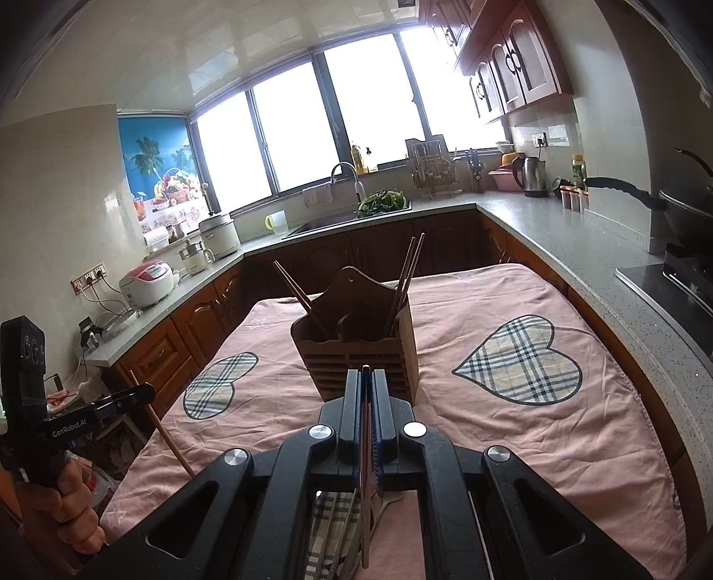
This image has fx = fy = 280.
Estimate the camera's range to the spot at column 594, row 253.
A: 0.3 m
B: 0.5 m
Answer: B
How far is the spot at column 308, row 113 from where the picture was taken?
A: 2.6 m
B: 1.8 m
Answer: B
Compute the norm of the vector from the spot at column 279, row 241 to the spot at column 308, row 113.
A: 1.2 m
B: 1.7 m
C: 2.5 m
Answer: A
From the camera, how far is the spot at column 448, row 215?
A: 1.3 m
B: 0.9 m
Answer: A
Tell me how far into the scene the spot at column 400, row 248 sits, measured from the camera.
A: 3.1 m
B: 13.7 m
C: 6.5 m
D: 1.5 m
Answer: D
Estimate depth: the spot at column 197, row 330.
A: 2.6 m
B: 1.2 m
Answer: B
Which is closer: the spot at column 279, row 241, the spot at column 485, row 222?
A: the spot at column 279, row 241
B: the spot at column 485, row 222
Answer: B
how far apart the spot at column 400, row 248 and the spot at column 594, row 253
A: 1.1 m
B: 0.3 m
C: 0.6 m
D: 0.2 m
Answer: A
